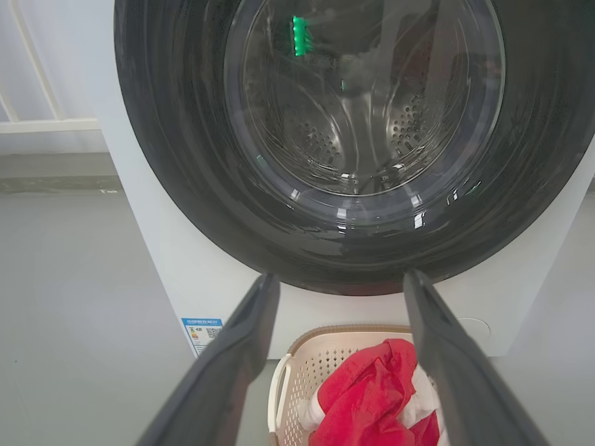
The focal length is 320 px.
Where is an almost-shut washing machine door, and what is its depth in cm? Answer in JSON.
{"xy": [183, 165], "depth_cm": 36.1}
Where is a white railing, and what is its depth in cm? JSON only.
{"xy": [8, 126], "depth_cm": 119.7}
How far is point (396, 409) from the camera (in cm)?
36.4
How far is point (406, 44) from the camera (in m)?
0.33
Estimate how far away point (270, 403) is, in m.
0.38
